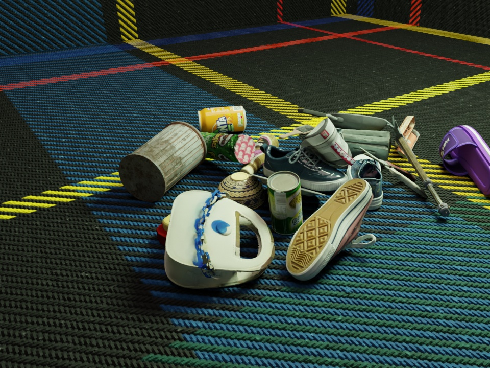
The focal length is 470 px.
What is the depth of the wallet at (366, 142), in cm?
124.9
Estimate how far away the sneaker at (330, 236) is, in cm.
89.2
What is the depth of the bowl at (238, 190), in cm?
108.1
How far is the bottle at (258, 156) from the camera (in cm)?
123.6
